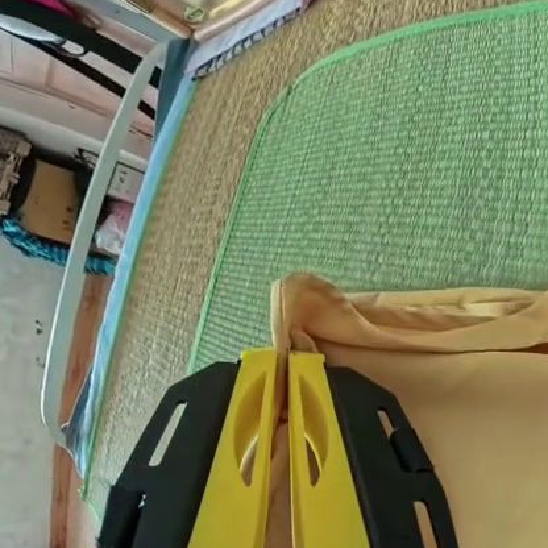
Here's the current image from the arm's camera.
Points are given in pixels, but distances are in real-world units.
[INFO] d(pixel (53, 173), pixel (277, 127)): 206 cm
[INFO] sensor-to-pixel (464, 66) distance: 29 cm
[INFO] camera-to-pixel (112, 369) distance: 70 cm
